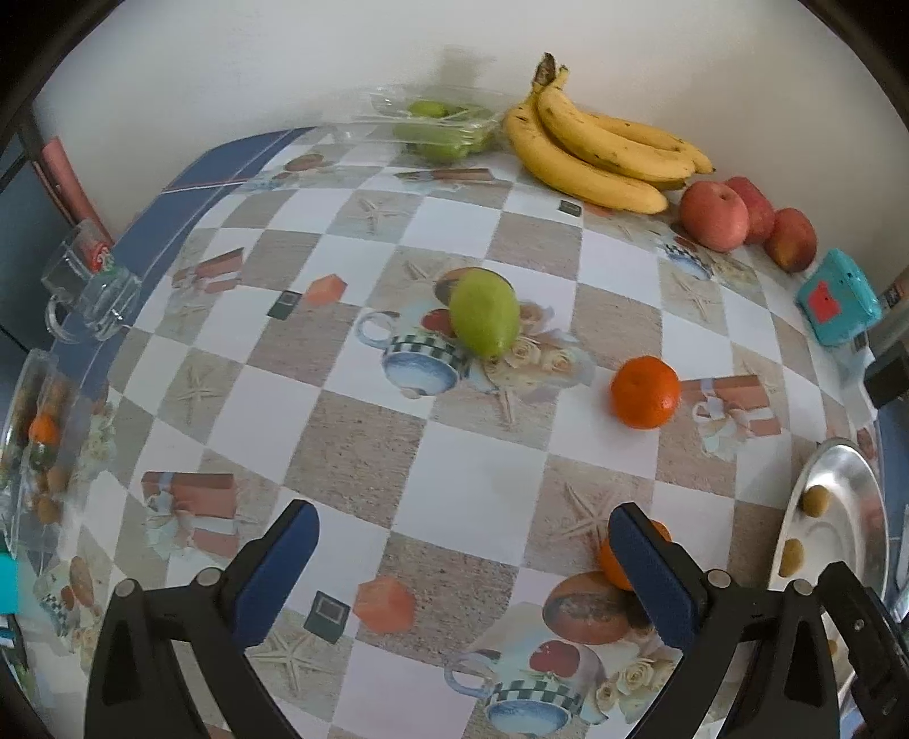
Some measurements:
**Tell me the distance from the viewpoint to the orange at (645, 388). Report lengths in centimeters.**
15.9 centimeters.

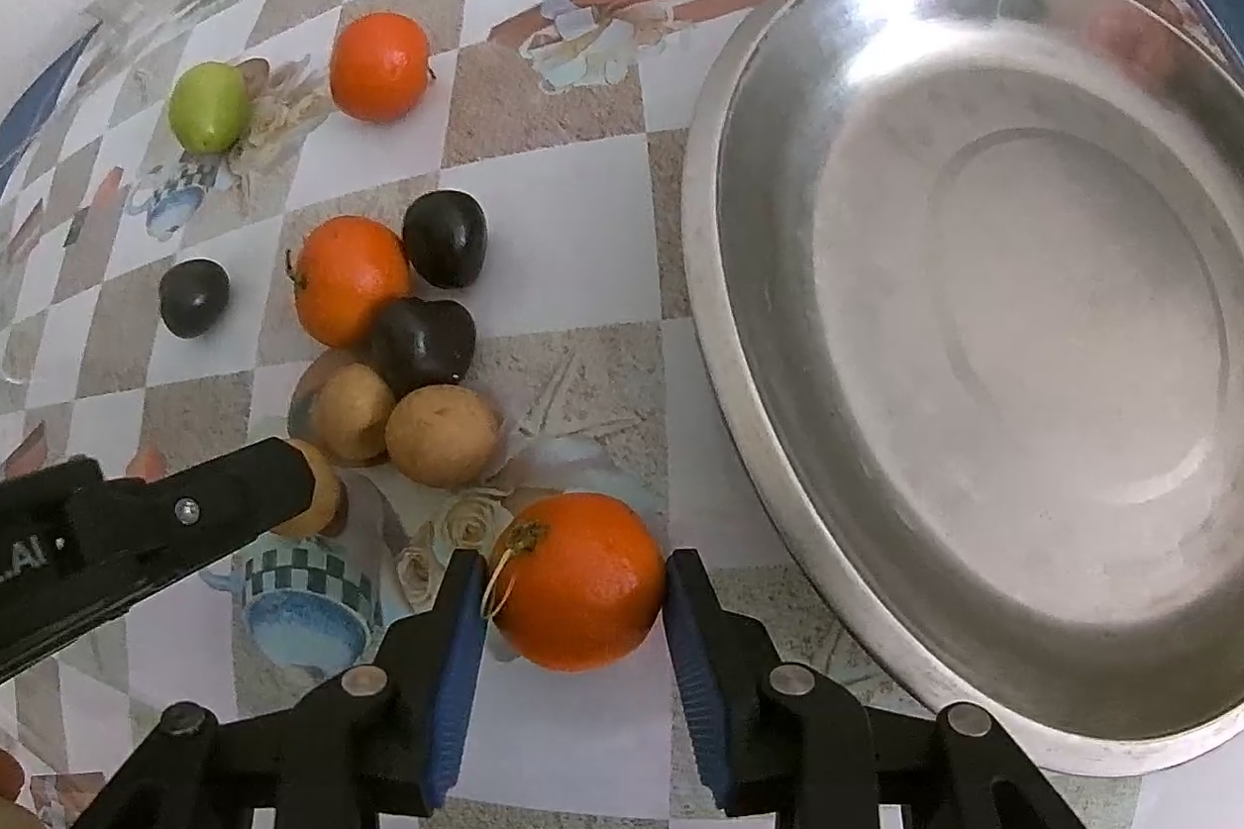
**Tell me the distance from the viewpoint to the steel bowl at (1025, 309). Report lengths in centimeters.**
12.4 centimeters.

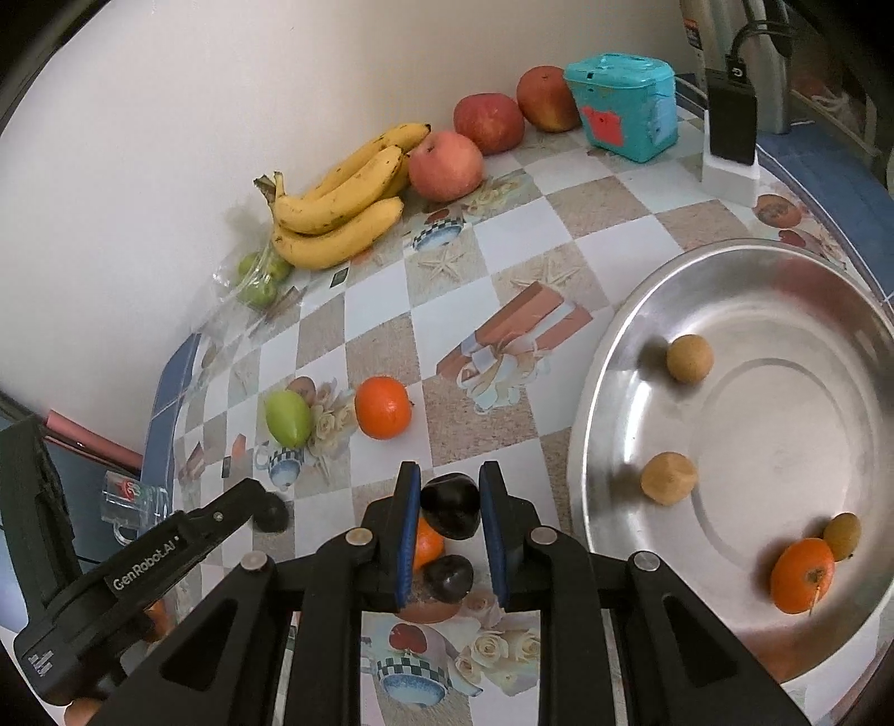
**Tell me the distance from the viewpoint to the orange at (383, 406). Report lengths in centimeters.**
19.9 centimeters.

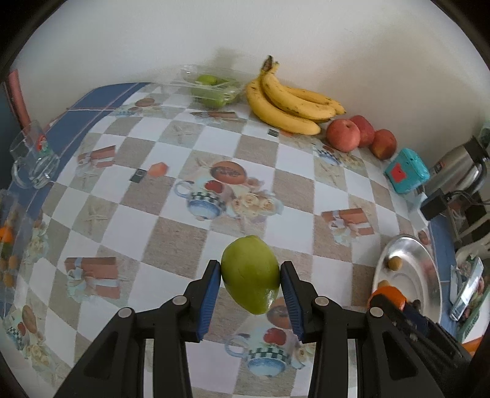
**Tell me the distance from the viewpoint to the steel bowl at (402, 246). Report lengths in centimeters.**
23.9 centimeters.

